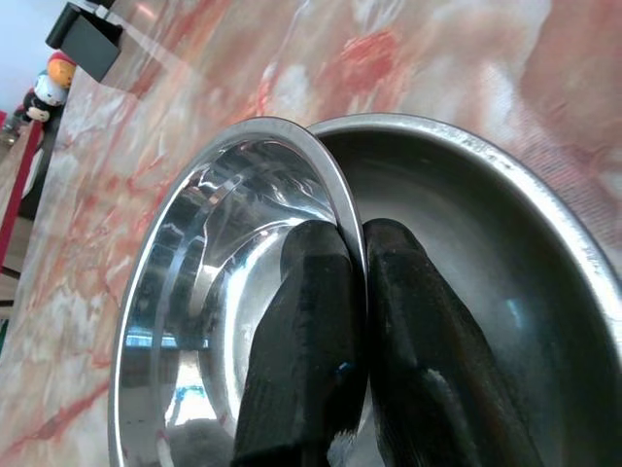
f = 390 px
Tell me the distance from the viewpoint to the spot at (384, 158).
A) 27 centimetres
B) 49 centimetres
C) 89 centimetres
D) 15 centimetres
D
What is the true 3D distance from the spot at (193, 320) to the spot at (178, 189)?
A) 17 centimetres
B) 9 centimetres
C) 6 centimetres
D) 12 centimetres
C
Which is nearer to the camera, would you say: the spot at (397, 184) or the spot at (193, 320)?
A) the spot at (397, 184)
B) the spot at (193, 320)
A
Which is at a greater distance from the camera, the spot at (554, 89) or the spot at (178, 189)?
A) the spot at (178, 189)
B) the spot at (554, 89)
A
Would you say the spot at (391, 329) is behind the spot at (393, 172), depth-wise, from the camera's view?
A) No
B) Yes
A
